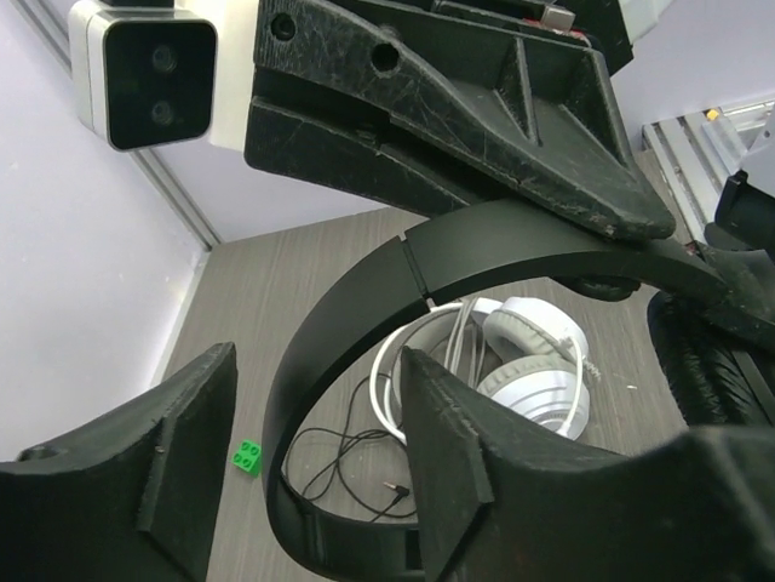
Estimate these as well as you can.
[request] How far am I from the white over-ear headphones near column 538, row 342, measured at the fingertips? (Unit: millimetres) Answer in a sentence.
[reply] The gap from the gripper tips to the white over-ear headphones near column 538, row 342 is around 377 millimetres.
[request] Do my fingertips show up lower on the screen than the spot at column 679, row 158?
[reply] Yes.
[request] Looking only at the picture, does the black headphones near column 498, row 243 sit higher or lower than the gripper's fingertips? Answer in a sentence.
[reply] In the picture, the black headphones near column 498, row 243 appears higher than the gripper's fingertips.
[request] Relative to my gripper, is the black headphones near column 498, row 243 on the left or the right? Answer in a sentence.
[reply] With the gripper as reference, the black headphones near column 498, row 243 sits to the right.
